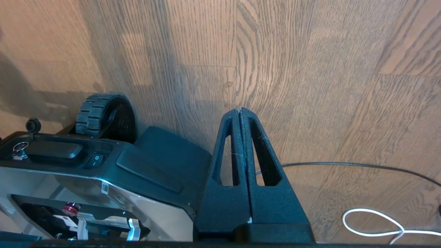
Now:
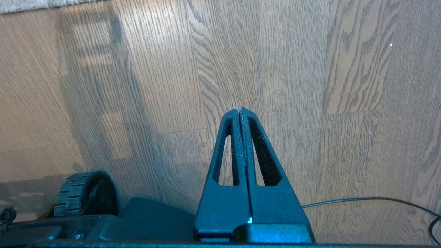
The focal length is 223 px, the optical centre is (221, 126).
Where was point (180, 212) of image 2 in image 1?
[195, 147]
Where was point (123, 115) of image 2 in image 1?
[146, 38]
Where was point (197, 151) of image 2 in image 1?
[221, 90]
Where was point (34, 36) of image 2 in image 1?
out of view
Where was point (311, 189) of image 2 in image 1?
[333, 149]
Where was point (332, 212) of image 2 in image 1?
[347, 173]
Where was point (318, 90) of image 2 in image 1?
[379, 41]
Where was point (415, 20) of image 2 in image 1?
out of view
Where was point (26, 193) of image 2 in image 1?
[51, 104]
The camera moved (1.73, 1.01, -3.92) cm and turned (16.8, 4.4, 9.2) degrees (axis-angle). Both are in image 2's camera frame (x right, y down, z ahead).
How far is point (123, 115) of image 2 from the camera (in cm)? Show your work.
Same point in image 1: (146, 38)
Lens distortion: small
With the camera's turn undone = (146, 38) rotated by (-16.8, -4.4, -9.2) degrees = (124, 120)
Disparity in y = 120 − 115 = 5 px, too small to triangulate
Depth ≈ 48.3 cm
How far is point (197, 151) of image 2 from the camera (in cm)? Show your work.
Same point in image 1: (221, 90)
Lens distortion: small
With the camera's turn undone = (221, 90) rotated by (-16.8, -4.4, -9.2) degrees = (203, 157)
Disparity in x = 203 − 197 = 6 px, too small to triangulate
Depth ≈ 51.6 cm
